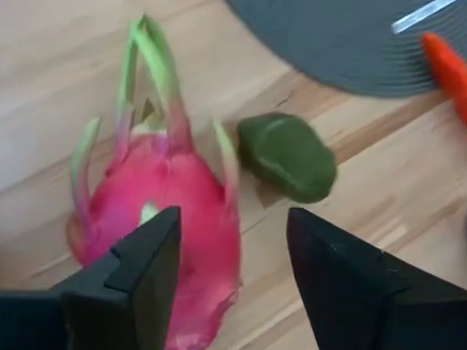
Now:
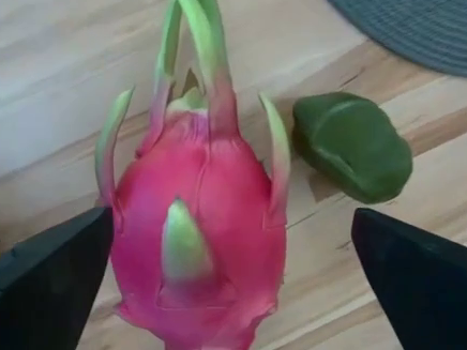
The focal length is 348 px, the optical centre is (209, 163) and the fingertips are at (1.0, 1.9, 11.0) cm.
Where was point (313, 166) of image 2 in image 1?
[258, 177]
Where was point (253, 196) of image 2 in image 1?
[209, 201]
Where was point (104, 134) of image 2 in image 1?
[77, 157]
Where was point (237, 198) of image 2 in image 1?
[196, 203]
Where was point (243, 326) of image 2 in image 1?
[210, 311]
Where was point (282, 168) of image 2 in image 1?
[232, 176]
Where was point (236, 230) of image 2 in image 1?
[198, 230]
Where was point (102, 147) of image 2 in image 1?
[76, 168]
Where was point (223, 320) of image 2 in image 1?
[193, 308]
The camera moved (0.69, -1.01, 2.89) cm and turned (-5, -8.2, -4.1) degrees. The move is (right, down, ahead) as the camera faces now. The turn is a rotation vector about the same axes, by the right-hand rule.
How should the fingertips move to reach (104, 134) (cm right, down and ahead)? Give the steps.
In image 1: (77, 157)
Lens distortion: small
Without the rotation = (77, 157) rotated by (5, 8.2, 4.1) degrees = (133, 120)
Disparity in x = 133 - 104 = 29 px
Pixels from centre = 133 - 209 = -76 px
Depth = (focal length * move right - pixels from centre * move ahead) / disparity = (348 * 0.69 - (-76) * 2.89) / 29 = (240.12 - (-219.64)) / 29 = 459.76 / 29 = 15.9 cm
Right of the camera = (x - centre x) * depth / focal length = (104 - 209) * 15.9 / 348 = -4.8 cm
Down from the camera = (y - centre y) * depth / focal length = (134 - 163) * 15.9 / 348 = -1.3 cm
From the fingertips = (right, down, depth) - fingertips = (-4.8, -1.3, 15.9) - (1.0, 1.9, 11.0) = (-5.8, -3.2, 4.9) cm
Is that point where the fingertips would close? no
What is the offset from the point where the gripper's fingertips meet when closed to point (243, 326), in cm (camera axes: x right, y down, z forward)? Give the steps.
In image 1: (210, 311)
Lens distortion: small
Without the rotation = (210, 311) rotated by (5, 8.2, 4.1) degrees = (250, 279)
Disparity in y = 279 - 326 = -47 px
Pixels from centre = 279 - 163 = 116 px
Depth = (focal length * move down - pixels from centre * move ahead) / disparity = (348 * (-1.01) - 116 * 2.89) / (-47) = (-351.48 - 335.24) / (-47) = -686.72 / (-47) = 14.6 cm
Right of the camera = (x - centre x) * depth / focal length = (243 - 209) * 14.6 / 348 = 1.4 cm
Down from the camera = (y - centre y) * depth / focal length = (326 - 163) * 14.6 / 348 = 6.8 cm
From the fingertips = (right, down, depth) - fingertips = (1.4, 6.8, 14.6) - (1.0, 1.9, 11.0) = (0.4, 4.9, 3.6) cm
Is that point where the fingertips would close? no
